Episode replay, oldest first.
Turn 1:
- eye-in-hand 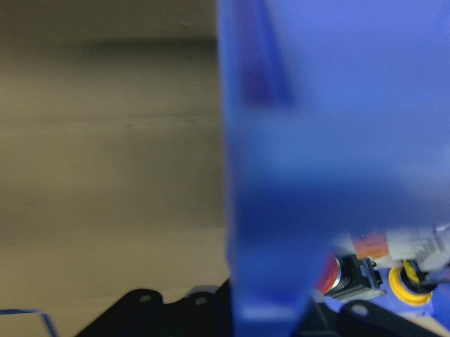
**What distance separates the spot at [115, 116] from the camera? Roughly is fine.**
0.28 metres.

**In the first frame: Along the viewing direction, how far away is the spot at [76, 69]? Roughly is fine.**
0.26 metres.

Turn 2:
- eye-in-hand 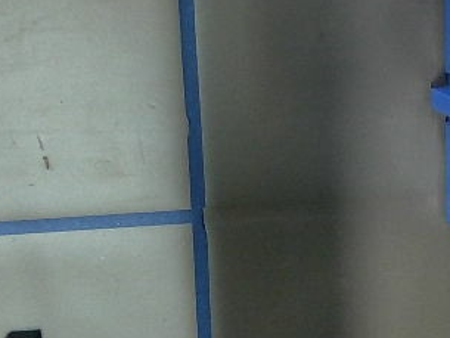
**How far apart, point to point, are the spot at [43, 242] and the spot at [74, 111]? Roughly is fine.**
0.09 metres.

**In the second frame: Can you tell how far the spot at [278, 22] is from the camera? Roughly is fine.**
0.44 metres.

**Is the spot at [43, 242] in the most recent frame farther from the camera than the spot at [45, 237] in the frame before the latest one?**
Yes.

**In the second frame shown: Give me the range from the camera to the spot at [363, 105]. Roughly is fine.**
0.46 metres.

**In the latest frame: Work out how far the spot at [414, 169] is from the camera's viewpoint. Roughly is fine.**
0.47 metres.

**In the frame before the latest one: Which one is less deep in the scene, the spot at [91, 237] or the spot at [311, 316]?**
The spot at [311, 316].

